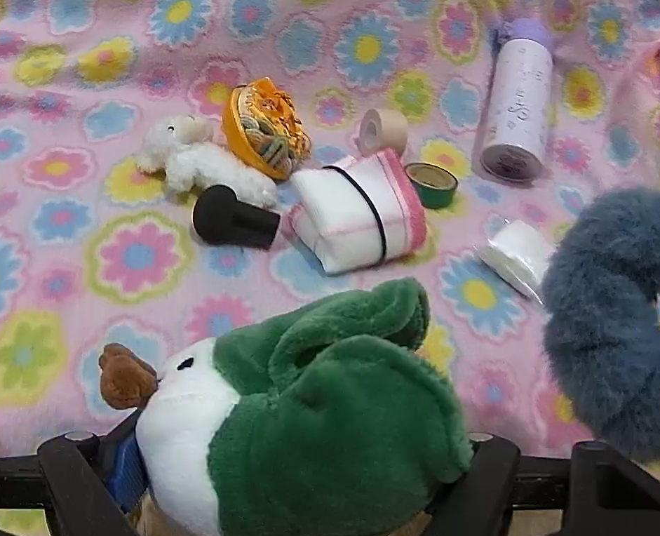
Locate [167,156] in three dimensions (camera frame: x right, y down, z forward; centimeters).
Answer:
(-11.6, -8.2, 36.0)

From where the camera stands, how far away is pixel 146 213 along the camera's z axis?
34.5 centimetres

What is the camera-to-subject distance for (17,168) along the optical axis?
0.35 m

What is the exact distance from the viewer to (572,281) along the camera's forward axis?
0.18 m

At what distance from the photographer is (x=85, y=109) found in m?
0.42

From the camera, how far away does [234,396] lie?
0.338ft

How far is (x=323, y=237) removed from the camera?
1.071ft

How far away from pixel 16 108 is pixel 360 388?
0.44m

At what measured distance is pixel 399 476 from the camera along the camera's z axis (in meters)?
0.08

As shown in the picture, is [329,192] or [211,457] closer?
[211,457]

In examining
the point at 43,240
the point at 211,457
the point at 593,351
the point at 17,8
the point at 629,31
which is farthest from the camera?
the point at 629,31

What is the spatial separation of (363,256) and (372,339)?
0.24 meters

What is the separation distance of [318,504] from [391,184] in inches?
11.02

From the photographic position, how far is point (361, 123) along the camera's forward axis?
1.649ft

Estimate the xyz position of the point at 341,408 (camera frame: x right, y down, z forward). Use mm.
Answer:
(2, 24, 86)

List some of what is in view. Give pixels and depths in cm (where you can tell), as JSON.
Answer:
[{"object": "floral fleece blanket", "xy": [12, 42], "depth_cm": 40.8}, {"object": "black band", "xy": [375, 212]}]

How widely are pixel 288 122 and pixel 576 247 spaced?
263 mm

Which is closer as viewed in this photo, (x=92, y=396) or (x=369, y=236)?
(x=92, y=396)
